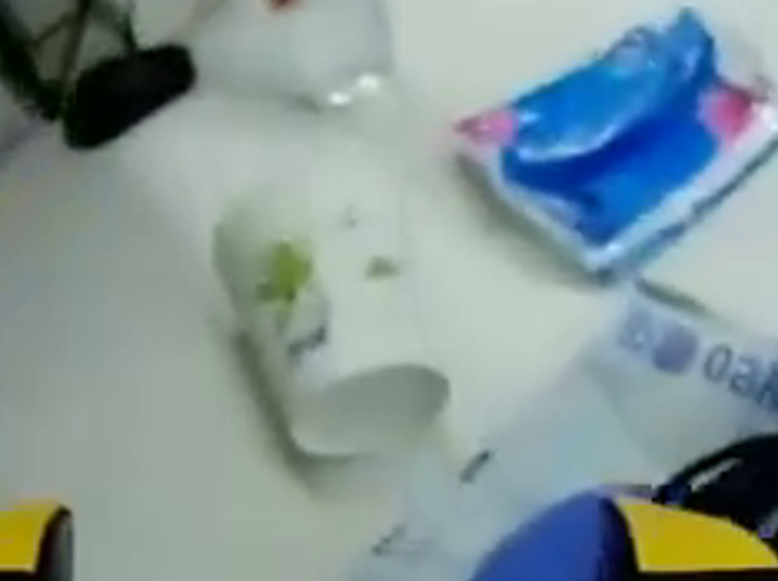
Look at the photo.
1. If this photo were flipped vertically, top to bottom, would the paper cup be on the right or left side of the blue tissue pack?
left
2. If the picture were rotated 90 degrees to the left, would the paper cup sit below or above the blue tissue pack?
below
